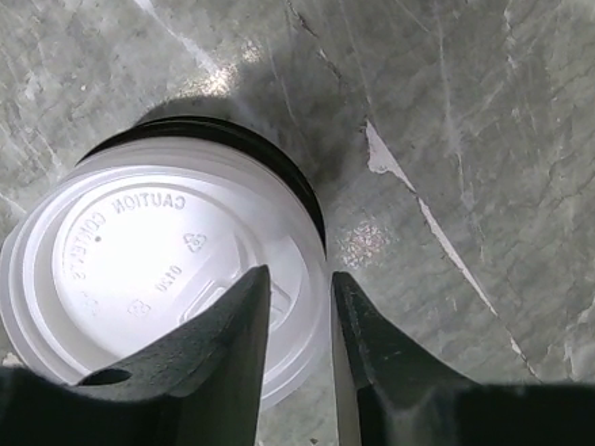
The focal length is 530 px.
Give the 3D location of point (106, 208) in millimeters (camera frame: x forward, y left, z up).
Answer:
(149, 53, 4)

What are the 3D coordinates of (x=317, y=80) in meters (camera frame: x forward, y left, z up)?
(0.190, -0.007, 0.051)

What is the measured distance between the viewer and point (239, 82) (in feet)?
0.623

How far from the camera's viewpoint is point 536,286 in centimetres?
21.9

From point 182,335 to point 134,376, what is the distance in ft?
0.067

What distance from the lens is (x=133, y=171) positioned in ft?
0.468

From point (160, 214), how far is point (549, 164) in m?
0.146

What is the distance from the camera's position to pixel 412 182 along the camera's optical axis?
20.3 centimetres

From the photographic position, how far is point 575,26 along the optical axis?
183 millimetres

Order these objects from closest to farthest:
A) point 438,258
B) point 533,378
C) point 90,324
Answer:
point 90,324 → point 438,258 → point 533,378

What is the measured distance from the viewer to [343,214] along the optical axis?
0.207 m

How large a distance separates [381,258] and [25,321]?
12.7 cm

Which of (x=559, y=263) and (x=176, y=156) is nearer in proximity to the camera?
(x=176, y=156)

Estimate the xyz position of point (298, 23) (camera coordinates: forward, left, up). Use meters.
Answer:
(0.183, -0.001, 0.069)

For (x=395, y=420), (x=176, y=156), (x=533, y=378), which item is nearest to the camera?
(x=395, y=420)

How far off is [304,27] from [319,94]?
0.077ft

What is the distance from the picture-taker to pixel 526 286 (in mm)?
219

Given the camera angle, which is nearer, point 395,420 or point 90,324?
point 395,420

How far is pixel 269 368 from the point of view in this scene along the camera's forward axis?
172mm

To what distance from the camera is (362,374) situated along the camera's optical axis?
7.7 cm

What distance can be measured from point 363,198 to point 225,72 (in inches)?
2.73

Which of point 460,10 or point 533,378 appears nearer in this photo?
point 460,10

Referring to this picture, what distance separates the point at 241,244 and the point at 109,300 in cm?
4.5
